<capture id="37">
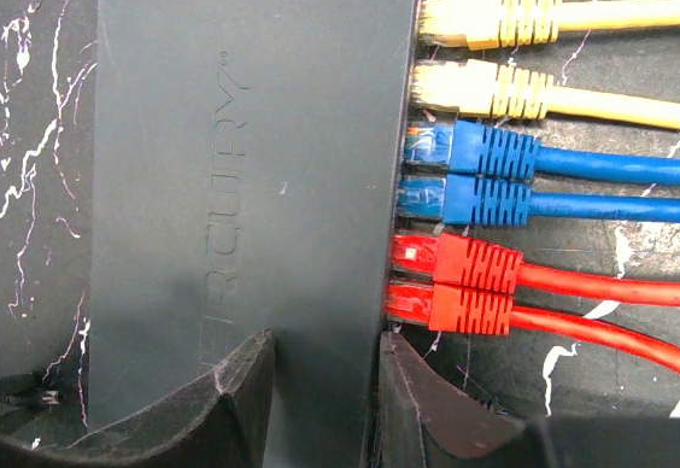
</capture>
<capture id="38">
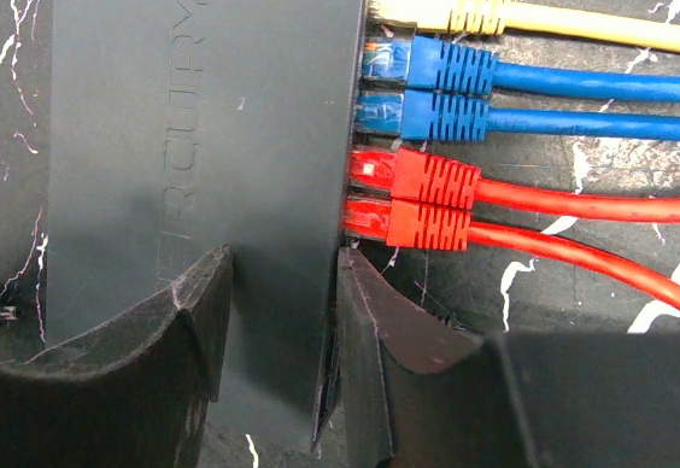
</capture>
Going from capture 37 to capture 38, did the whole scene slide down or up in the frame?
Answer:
up
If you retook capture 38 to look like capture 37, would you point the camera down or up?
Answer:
up
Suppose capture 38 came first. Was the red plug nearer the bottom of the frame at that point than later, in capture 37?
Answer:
no
